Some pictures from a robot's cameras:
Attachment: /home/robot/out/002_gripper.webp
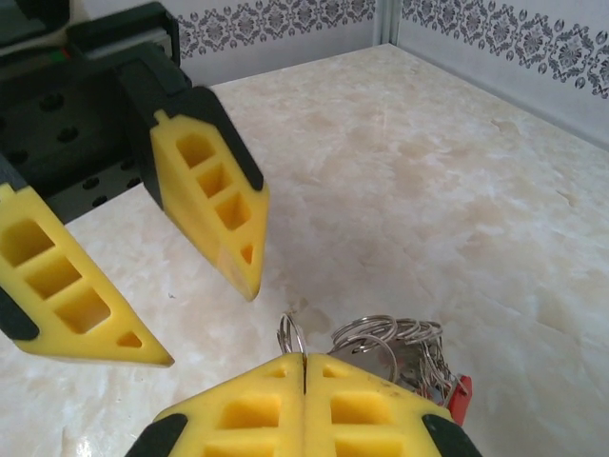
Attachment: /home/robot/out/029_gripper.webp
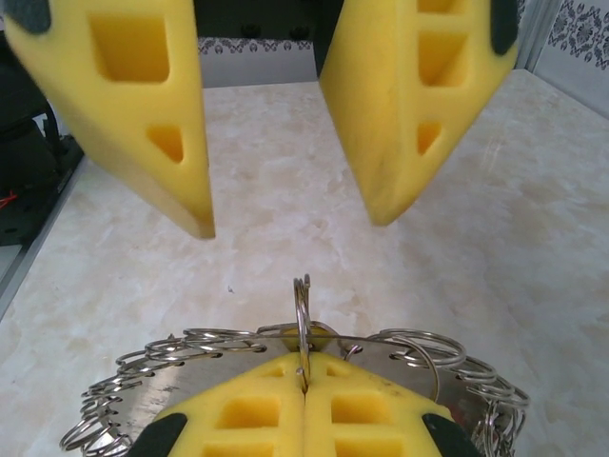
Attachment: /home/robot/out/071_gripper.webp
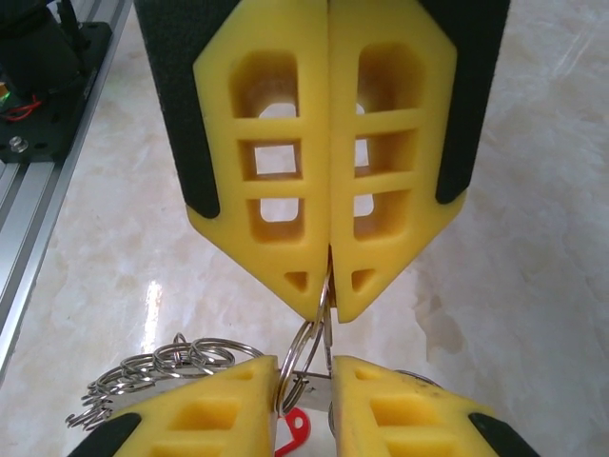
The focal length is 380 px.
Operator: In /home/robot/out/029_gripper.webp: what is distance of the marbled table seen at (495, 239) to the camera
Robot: 34.7cm
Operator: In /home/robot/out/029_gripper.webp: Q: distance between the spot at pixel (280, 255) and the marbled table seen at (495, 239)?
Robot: 20.0cm
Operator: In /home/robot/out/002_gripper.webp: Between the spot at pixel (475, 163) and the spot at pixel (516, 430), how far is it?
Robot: 30.7cm
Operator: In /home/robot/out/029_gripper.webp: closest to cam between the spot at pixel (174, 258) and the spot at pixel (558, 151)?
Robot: the spot at pixel (174, 258)
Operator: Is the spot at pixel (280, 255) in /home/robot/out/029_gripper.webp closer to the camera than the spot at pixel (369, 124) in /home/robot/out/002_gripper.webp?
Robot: yes
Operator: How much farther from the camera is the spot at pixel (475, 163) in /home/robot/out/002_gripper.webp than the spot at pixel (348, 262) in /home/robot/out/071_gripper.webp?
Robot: 37.9cm
